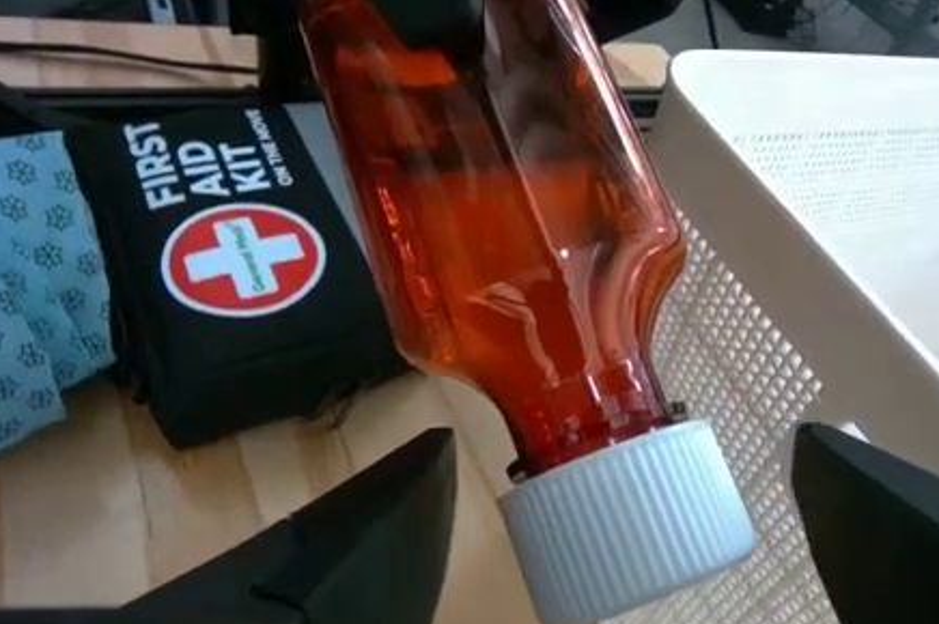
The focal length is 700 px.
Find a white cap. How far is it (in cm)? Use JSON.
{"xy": [623, 528], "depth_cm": 8.4}
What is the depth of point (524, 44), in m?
0.096
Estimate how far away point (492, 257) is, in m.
0.092
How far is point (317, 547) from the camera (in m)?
0.067
